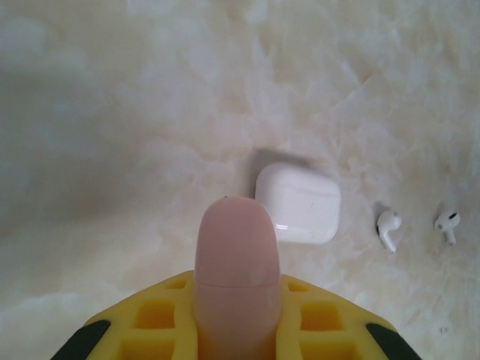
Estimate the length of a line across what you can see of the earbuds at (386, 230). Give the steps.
Physical size ~ 2.7 cm
Opposite edges: (384, 245), (391, 211)
Size in pixels = sqrt((391 - 384)**2 + (245 - 211)**2) = 35 px
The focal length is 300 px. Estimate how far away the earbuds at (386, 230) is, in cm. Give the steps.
Distance from the camera = focal length * physical size / size in pixels = 300 * 2.7 / 35 = 23.1 cm
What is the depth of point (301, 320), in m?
0.070
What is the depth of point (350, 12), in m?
0.239
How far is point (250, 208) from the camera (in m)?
0.074
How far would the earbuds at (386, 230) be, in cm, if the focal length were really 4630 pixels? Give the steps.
Distance from the camera = focal length * physical size / size in pixels = 4630 * 2.7 / 35 = 357.2 cm
